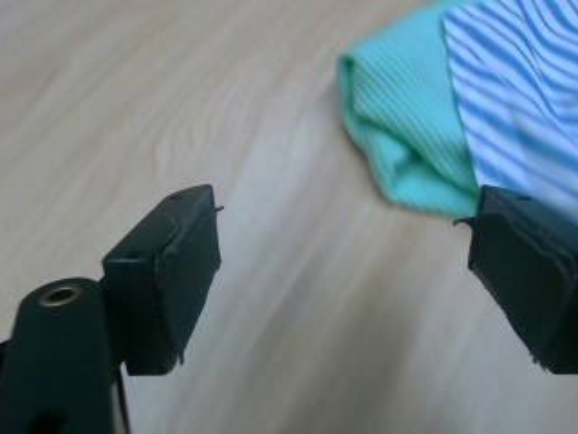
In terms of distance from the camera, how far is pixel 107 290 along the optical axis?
0.073 metres

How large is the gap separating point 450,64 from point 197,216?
0.119 metres

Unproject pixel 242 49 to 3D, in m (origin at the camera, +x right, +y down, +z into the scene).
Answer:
(-0.022, -0.080, 0.190)

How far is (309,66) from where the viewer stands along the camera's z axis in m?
0.182

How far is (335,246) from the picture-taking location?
14.0 centimetres

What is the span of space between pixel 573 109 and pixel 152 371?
181mm

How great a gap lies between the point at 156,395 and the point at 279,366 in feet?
0.125

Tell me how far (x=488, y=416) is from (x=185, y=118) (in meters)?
0.158

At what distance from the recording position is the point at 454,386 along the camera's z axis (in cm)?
11.7

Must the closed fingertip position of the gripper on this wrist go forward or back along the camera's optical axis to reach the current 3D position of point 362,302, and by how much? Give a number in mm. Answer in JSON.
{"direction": "forward", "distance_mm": 20}

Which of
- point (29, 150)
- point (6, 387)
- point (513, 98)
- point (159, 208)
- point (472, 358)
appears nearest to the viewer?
point (6, 387)

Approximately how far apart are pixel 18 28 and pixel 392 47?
18.6 cm

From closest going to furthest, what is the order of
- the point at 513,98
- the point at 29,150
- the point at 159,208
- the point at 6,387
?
1. the point at 6,387
2. the point at 159,208
3. the point at 513,98
4. the point at 29,150

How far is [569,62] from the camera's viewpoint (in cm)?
16.4

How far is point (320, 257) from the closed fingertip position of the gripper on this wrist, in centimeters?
3.1

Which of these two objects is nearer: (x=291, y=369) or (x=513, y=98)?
(x=291, y=369)

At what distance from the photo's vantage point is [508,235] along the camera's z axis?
8.3cm

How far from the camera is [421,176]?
14.8 cm

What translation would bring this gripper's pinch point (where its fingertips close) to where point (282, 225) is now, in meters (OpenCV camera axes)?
(-0.020, 0.001, 0.035)

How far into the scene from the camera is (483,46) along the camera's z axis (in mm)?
154

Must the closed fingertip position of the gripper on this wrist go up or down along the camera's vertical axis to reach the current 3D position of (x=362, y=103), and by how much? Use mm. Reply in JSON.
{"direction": "up", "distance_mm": 46}

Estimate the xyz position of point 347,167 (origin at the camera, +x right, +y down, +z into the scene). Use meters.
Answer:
(0.024, -0.020, 0.155)

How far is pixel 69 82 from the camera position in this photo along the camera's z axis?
186 mm

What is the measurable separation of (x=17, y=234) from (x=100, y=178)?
0.035m

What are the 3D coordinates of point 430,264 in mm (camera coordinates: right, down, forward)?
(50, 17, 135)

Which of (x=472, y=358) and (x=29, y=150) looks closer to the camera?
(x=472, y=358)

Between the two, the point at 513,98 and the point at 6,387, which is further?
the point at 513,98
